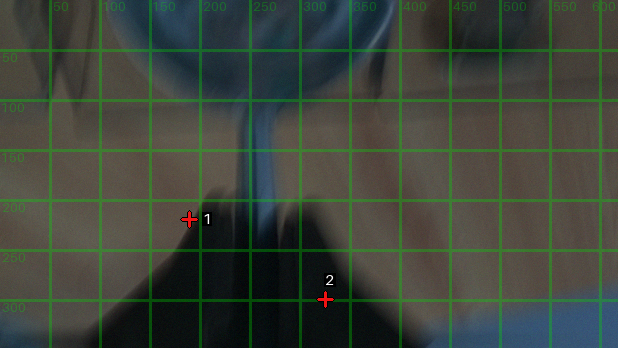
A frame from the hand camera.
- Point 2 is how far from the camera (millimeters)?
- ~88 mm.
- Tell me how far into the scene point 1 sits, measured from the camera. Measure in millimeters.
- ~363 mm.
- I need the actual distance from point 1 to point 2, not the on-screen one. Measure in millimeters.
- ~282 mm.
